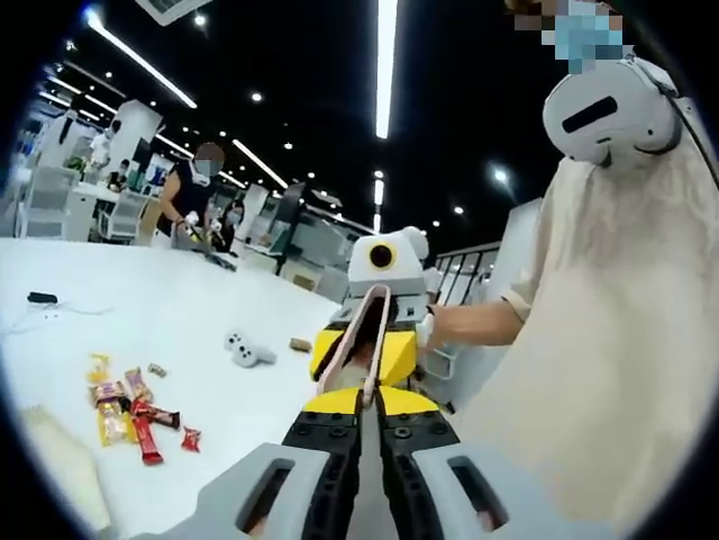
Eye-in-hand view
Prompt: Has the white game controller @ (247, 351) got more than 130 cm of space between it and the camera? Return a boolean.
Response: False

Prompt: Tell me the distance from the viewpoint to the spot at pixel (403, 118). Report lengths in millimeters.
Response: Roughly 2463 mm

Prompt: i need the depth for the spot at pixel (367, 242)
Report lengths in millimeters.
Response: Roughly 240 mm

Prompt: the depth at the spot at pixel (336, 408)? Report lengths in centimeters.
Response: Roughly 8.3 cm

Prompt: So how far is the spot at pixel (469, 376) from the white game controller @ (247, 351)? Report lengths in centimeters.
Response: Roughly 237.5 cm

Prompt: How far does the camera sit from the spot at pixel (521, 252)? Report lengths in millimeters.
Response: Roughly 2200 mm

